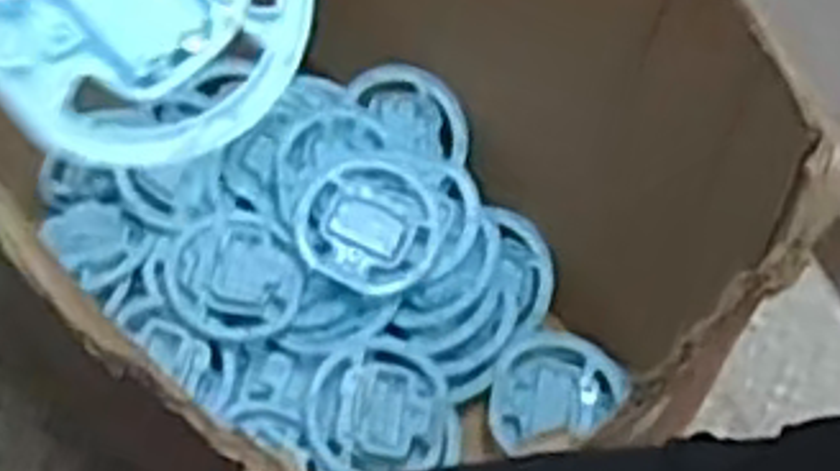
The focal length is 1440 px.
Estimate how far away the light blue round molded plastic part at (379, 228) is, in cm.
107.0
